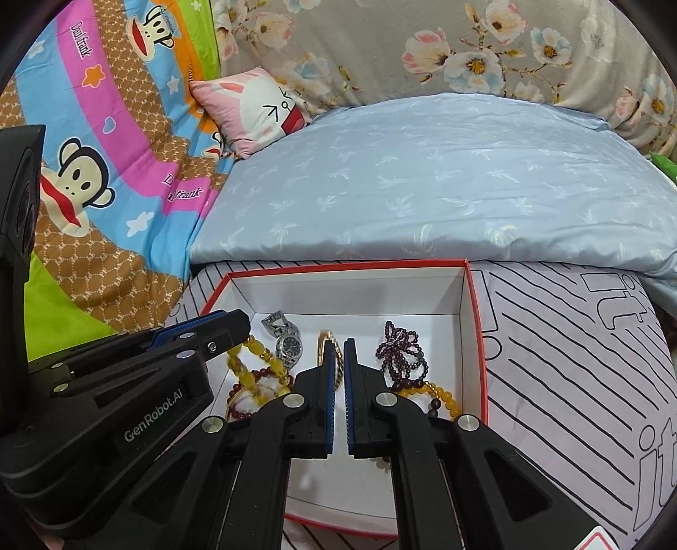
Seen from the camera, point (x=510, y=239) lies at a depth of 22.6 cm.
The z-distance from the camera to the pale blue pillow located at (x=423, y=191) is 32.2 cm.
Of the silver watch located at (x=289, y=345) and the red-edged cardboard box located at (x=475, y=322), nearest the camera position is the red-edged cardboard box.
The distance from the camera to point (x=360, y=315) is 25.2 cm.
The vector from the pale blue pillow located at (x=423, y=191) to the red-edged cardboard box located at (x=475, y=322) has a length of 23.1 cm.
Point (x=526, y=339) is at a depth of 18.1 cm.
